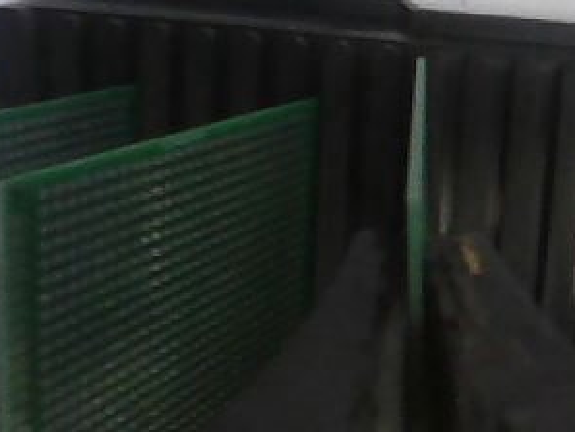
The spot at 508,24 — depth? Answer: Approximately 20.2 centimetres.
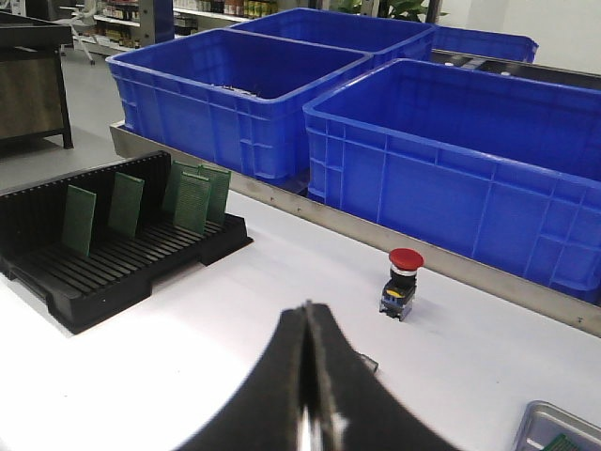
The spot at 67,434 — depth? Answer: Approximately 37.5 centimetres.
